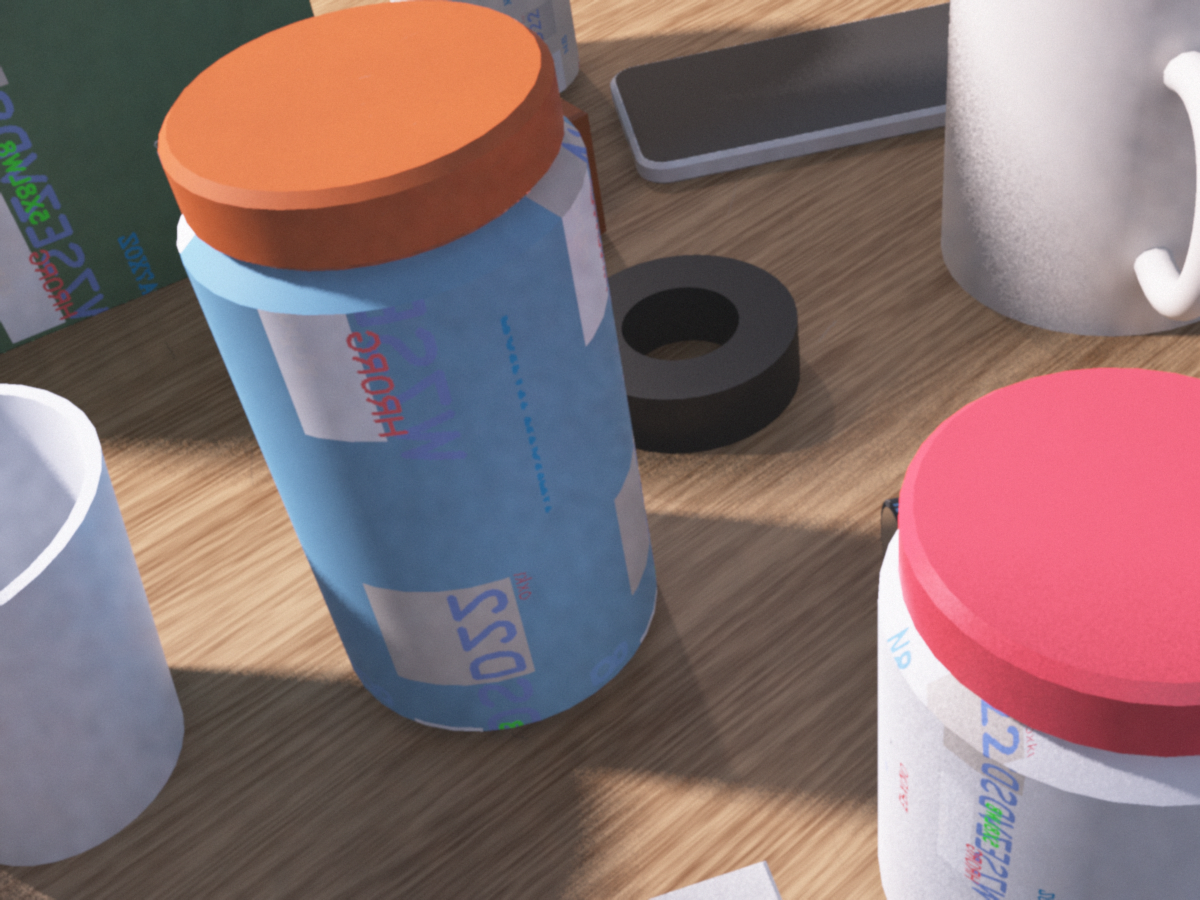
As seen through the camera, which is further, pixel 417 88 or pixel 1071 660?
pixel 417 88

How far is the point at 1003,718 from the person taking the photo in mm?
187

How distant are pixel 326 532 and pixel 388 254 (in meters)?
0.07

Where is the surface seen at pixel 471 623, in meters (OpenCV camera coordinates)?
(-0.025, 0.034, 0.270)

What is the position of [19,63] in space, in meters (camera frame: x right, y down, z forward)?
(-0.166, -0.111, 0.390)

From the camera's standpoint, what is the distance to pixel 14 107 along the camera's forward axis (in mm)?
396

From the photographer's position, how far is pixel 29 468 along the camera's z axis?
293 millimetres

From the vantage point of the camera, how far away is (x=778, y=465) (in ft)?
1.15

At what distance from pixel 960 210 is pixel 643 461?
115 mm

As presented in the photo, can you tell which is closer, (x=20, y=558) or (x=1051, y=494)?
(x=1051, y=494)

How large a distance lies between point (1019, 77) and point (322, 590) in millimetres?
206

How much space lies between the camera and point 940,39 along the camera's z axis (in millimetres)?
485

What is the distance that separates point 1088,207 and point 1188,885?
20.0 cm

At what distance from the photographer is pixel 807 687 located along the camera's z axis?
0.977 ft

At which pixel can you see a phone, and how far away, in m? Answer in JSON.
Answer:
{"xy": [786, 96], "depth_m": 0.470}

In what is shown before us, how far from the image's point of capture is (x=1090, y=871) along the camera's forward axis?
0.19 metres

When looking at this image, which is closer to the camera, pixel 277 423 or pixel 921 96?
pixel 277 423

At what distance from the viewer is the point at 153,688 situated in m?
0.29
